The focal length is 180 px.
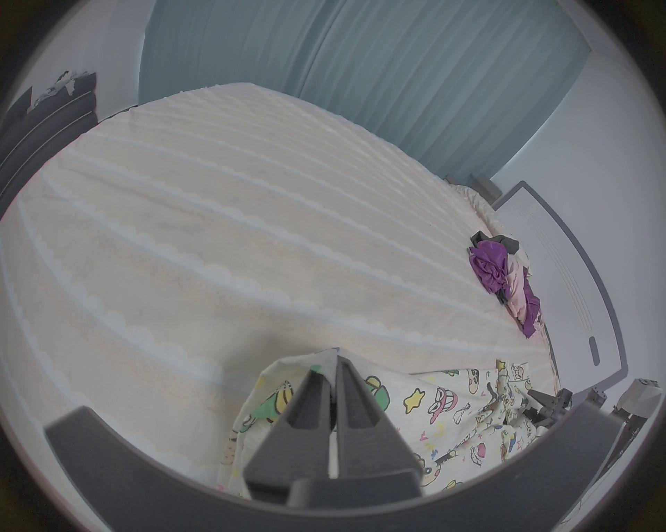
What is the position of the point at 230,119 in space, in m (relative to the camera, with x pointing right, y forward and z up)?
(-0.246, 0.325, 0.358)

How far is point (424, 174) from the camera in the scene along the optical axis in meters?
0.805

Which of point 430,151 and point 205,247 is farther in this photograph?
point 430,151

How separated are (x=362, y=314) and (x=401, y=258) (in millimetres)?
136

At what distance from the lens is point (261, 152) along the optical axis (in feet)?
0.937

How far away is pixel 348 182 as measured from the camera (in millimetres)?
349

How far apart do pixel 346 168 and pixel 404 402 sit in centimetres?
43.7

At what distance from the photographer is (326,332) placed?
16.3 cm

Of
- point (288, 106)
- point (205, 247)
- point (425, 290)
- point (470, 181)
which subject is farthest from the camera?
point (470, 181)

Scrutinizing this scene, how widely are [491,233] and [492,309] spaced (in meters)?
0.727

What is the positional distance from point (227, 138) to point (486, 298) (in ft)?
2.275

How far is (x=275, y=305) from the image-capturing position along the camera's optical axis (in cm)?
15.7

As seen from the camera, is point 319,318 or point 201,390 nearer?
point 201,390

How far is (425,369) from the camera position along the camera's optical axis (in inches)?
7.22

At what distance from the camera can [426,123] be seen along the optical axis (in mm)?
1002

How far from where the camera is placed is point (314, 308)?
0.564 ft

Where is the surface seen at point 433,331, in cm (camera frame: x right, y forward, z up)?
(14.2, 22.3, -9.2)

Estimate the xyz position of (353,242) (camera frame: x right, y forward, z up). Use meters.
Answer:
(0.030, 0.250, 0.033)

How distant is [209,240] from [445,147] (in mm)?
1666

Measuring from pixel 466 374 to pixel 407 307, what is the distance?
127 millimetres

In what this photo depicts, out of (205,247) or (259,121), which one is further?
(259,121)

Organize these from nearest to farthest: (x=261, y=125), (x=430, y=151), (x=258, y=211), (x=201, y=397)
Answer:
(x=201, y=397)
(x=258, y=211)
(x=261, y=125)
(x=430, y=151)

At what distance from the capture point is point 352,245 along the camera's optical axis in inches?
9.69
